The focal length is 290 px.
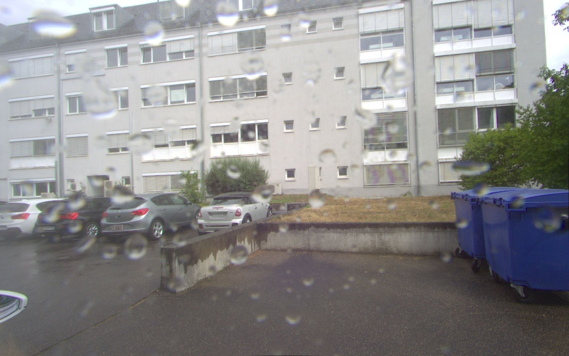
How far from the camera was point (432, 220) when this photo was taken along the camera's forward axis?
692 cm

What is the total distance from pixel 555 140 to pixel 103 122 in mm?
25169

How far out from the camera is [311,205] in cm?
1235

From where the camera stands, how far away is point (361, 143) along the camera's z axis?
60.1ft

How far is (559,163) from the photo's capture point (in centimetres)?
766

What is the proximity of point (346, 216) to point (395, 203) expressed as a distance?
603cm

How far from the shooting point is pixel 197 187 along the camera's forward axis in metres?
18.2

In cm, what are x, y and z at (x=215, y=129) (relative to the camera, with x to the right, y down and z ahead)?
(-482, -356, 2014)

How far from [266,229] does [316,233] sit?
1.19 meters

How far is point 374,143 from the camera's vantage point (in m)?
18.2

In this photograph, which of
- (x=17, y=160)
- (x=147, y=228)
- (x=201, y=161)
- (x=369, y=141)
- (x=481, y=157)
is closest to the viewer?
(x=147, y=228)

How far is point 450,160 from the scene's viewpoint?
1725 centimetres

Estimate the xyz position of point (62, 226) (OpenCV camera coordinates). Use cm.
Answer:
(-726, 134, 948)

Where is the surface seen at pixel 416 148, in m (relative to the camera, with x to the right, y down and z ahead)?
(7.99, -2.02, 17.72)

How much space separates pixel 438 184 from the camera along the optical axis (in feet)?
57.2

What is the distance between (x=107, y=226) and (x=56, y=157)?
1845cm

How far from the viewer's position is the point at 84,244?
29.4ft

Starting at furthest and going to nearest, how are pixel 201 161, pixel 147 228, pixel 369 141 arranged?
pixel 201 161 → pixel 369 141 → pixel 147 228

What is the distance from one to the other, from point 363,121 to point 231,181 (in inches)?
364

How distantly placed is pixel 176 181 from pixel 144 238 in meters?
11.9

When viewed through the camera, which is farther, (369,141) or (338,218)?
(369,141)

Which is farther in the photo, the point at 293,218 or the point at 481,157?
the point at 481,157

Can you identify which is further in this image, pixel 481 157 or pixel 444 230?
pixel 481 157
